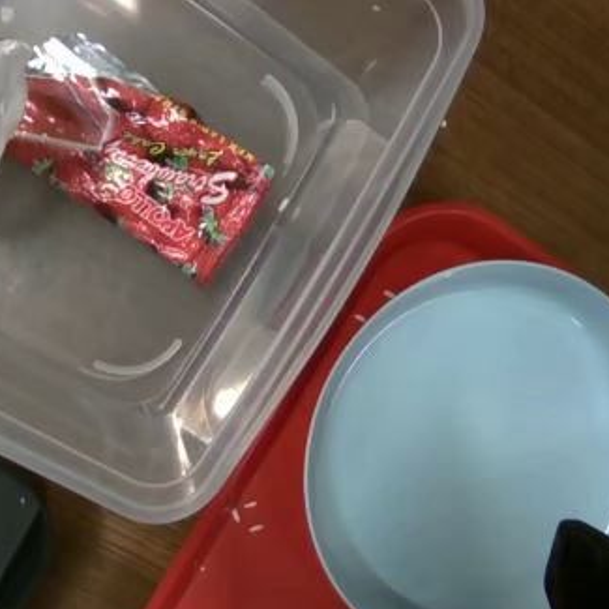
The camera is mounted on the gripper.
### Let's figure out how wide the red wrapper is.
5.2cm

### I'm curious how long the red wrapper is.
9.6cm

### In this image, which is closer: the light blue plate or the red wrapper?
the red wrapper

